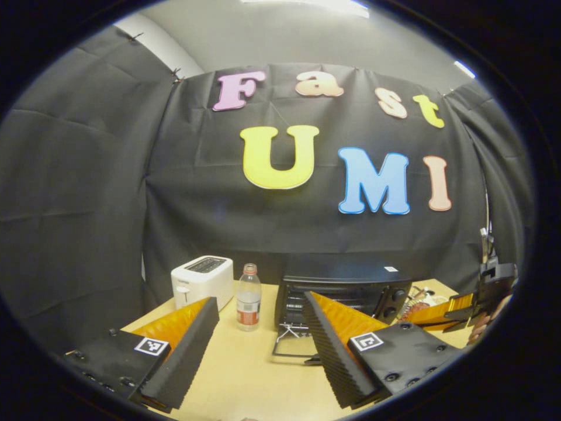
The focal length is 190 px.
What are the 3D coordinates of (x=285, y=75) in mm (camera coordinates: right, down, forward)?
(68, -885, 811)

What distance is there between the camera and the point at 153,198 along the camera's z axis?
2.507ft

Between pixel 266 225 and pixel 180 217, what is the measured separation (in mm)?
406

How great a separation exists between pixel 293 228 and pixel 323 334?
682 mm

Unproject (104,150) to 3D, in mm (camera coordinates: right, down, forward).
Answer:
(-718, -301, 480)

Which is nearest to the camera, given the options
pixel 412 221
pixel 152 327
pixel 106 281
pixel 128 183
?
pixel 152 327

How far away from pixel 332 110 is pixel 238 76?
0.63 meters

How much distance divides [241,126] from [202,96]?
39.9 cm

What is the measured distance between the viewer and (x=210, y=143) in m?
0.81

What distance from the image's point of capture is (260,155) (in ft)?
2.55

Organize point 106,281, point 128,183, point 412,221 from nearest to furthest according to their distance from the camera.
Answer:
point 106,281 → point 128,183 → point 412,221

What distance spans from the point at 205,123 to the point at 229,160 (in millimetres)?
305

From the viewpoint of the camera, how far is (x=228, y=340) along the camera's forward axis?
0.36 metres

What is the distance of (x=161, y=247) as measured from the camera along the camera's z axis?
30.21 inches

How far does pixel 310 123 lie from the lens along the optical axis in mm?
779

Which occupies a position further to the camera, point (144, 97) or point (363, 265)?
point (144, 97)

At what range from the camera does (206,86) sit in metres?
0.85

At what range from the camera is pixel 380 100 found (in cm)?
75.6

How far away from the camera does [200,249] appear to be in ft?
2.55

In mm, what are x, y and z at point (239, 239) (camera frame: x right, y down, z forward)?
(-173, 140, 769)

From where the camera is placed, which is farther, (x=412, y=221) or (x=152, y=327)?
(x=412, y=221)

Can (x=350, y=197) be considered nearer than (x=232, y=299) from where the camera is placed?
No

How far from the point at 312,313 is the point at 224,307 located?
55.2 centimetres
